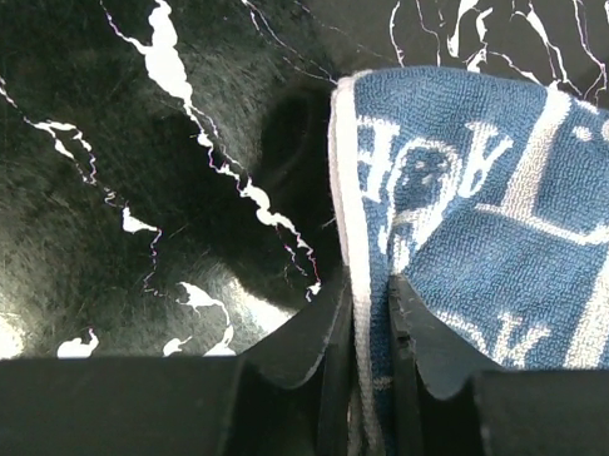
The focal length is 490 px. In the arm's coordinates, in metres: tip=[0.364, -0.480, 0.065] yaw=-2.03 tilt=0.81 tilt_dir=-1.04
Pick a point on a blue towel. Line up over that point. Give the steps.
Blue towel: pixel (573, 234)
Where the gripper would land: (311, 246)
Offset right in the picture: about 0.058 m
Offset up in the picture: about 0.013 m
Picture right, in the arm's axes = (cos(yaw), sin(yaw)) = (cos(-2.03), sin(-2.03)) = (-0.443, -0.896)
Picture up, in the arm's axes = (-sin(yaw), cos(yaw)) = (0.896, -0.443)
Move = offset right * picture right + offset up * picture up = 0.058 * (-0.443, -0.896) + 0.013 * (0.896, -0.443) = (-0.014, -0.058) m
Goal = tip + move = (0.364, -0.480) + (-0.014, -0.058) = (0.350, -0.538) m
Distance to move = sqrt((-0.014)^2 + (-0.058)^2) = 0.060 m
Lined up before moving (within 0.02 m)? 0.060 >= 0.02, so no
